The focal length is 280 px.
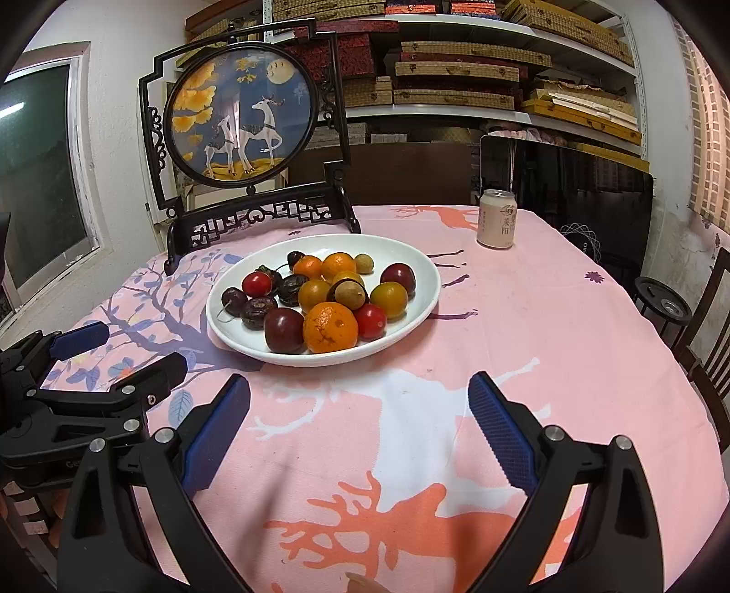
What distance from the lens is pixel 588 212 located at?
39.54 inches

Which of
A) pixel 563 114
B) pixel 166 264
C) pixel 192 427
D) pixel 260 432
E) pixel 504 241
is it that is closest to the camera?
pixel 192 427

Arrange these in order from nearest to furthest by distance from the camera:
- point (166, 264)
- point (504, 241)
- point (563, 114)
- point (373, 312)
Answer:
1. point (373, 312)
2. point (504, 241)
3. point (166, 264)
4. point (563, 114)

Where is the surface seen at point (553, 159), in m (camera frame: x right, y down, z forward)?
(0.831, -0.599, 0.897)

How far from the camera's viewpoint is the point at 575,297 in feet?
0.89

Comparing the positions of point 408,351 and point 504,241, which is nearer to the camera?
point 408,351

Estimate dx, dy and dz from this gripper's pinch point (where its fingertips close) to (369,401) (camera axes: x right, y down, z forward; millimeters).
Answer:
(5, 41, 71)

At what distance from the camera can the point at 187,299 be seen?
13.76 inches

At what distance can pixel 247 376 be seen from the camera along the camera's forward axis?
22.7 cm

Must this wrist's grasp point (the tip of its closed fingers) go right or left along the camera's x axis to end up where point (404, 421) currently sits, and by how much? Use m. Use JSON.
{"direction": "right", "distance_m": 0.029}

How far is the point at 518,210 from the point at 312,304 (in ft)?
1.93

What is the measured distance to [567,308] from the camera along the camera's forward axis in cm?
25.9

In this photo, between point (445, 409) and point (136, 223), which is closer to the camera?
point (445, 409)

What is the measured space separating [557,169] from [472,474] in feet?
4.25

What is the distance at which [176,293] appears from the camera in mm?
370

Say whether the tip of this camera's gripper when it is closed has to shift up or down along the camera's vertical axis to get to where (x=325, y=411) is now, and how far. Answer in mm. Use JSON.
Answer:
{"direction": "down", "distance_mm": 47}

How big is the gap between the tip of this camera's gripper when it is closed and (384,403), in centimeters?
8.1

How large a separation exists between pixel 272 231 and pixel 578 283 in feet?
1.82

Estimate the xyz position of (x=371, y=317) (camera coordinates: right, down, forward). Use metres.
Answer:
(0.008, 0.016, 0.236)

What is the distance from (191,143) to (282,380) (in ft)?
1.55

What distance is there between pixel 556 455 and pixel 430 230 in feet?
1.57

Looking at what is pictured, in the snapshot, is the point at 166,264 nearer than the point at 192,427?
No

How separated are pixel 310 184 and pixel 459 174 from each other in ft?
2.57

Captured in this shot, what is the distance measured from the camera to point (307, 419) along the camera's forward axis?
0.19m

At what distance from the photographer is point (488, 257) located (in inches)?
15.21

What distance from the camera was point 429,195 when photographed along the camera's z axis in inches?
43.83

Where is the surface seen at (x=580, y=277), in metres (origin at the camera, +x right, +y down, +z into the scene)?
(0.309, -0.030, 0.307)
